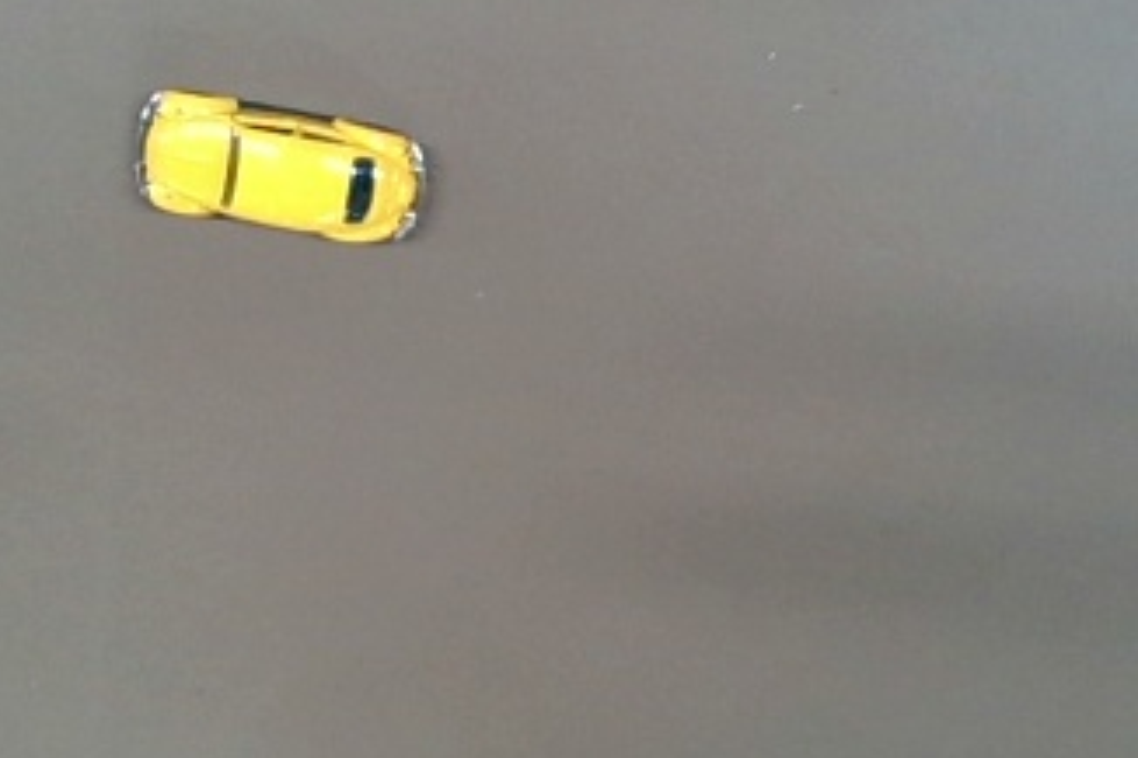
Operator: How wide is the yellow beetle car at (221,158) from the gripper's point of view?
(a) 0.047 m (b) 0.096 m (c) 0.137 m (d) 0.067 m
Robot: (a)
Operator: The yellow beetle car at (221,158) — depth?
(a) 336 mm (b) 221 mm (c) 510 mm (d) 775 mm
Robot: (c)
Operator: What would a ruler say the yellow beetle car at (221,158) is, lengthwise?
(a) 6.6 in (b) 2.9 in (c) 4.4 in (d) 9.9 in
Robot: (c)
